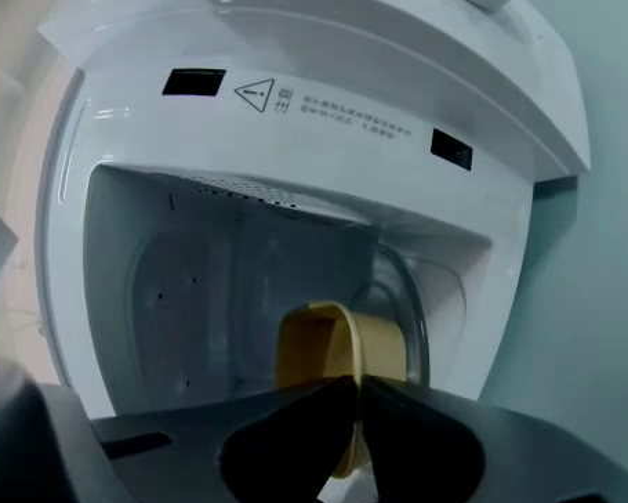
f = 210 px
[request] What is the Euclidean distance between point (300, 268) and point (409, 105) (centimetres)?
[reply] 27.5 centimetres
[request] Find the depth of point (196, 181). Give it in centimetres.
[reply] 9.5 centimetres
[request] From this vantage point, how far off is point (527, 152) (centimetres)?
[reply] 6.1 centimetres
[request] From the camera, how far is point (409, 105) (centimetres)?
[reply] 6.6 centimetres
[request] Measure the straight-line distance from point (196, 181) to point (527, 152). Give it in centimetres.
[reply] 15.4 centimetres
